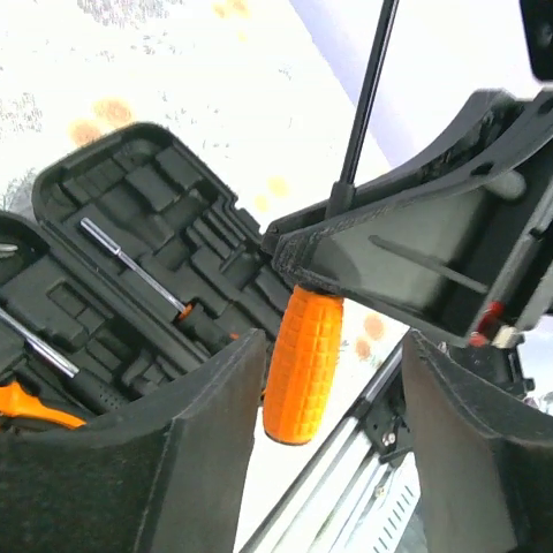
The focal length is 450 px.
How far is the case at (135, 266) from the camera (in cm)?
37.5
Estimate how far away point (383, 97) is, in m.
0.712
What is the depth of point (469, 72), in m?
0.642
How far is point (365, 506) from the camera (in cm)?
45.1
